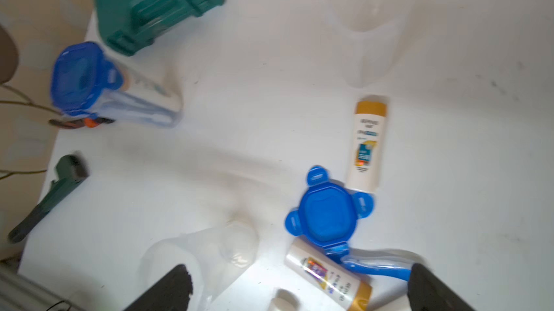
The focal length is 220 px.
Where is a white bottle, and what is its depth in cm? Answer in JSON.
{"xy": [362, 175], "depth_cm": 31.5}
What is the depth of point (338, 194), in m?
0.318
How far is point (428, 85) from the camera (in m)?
0.316
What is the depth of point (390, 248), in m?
0.299
